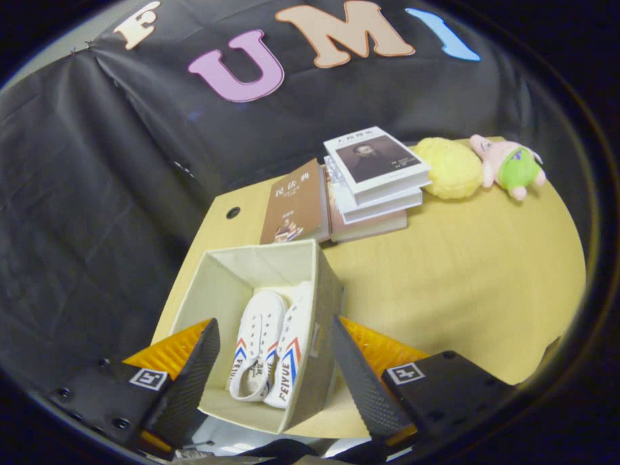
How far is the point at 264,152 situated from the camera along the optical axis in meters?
0.83

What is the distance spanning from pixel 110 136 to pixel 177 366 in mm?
963

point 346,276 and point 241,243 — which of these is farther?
point 241,243

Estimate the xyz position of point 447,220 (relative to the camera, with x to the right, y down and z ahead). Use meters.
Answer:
(0.298, -0.031, 0.410)

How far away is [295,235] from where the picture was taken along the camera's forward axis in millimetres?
431

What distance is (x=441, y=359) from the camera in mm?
73

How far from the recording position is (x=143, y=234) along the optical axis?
2.146 feet

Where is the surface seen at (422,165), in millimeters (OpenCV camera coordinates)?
(226, -150, 379)

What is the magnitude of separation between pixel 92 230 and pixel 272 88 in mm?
845

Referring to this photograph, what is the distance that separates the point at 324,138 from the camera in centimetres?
77.6

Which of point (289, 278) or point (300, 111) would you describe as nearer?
point (289, 278)

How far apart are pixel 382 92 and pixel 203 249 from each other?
34.74 inches

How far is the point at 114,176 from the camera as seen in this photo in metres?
0.55

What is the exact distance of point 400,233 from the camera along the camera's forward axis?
0.44 m

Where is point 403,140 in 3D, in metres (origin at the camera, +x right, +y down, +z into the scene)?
(0.373, -0.398, 0.732)

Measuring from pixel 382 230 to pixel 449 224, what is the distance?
0.15 metres

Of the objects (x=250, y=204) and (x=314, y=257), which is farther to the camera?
(x=250, y=204)

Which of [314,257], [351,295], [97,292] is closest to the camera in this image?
[314,257]

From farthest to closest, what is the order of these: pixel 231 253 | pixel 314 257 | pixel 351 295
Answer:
pixel 351 295 → pixel 231 253 → pixel 314 257

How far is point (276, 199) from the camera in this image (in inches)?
23.19

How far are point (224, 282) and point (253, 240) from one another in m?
0.25

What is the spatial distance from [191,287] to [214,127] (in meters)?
0.75

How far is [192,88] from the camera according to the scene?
578 mm
